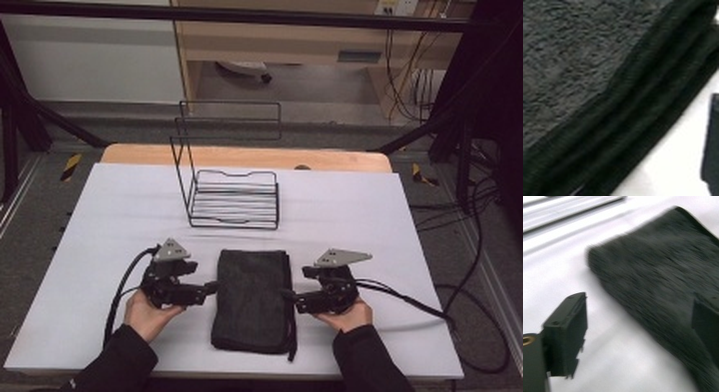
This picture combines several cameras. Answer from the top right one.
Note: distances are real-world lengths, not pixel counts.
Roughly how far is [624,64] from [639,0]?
3.0 centimetres

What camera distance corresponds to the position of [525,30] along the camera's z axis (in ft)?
0.526

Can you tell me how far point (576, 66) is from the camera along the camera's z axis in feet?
0.486

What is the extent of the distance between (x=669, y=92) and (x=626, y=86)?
0.063ft

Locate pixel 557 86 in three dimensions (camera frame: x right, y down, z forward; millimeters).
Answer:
(-23, -4, 145)

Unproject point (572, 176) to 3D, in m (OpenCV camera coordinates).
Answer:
(-0.017, 0.027, 0.138)

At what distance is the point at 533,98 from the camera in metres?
0.143

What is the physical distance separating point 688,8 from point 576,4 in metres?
0.043

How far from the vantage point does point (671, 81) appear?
0.513 ft

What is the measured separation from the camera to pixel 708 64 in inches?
6.54

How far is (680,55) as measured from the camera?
15.7 centimetres

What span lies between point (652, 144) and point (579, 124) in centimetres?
3.0

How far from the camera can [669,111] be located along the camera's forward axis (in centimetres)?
15.7

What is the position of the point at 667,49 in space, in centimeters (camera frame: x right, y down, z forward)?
(1.6, -1.8, 15.6)

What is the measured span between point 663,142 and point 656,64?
0.094 feet

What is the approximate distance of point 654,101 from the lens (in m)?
0.153

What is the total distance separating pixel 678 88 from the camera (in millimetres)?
157
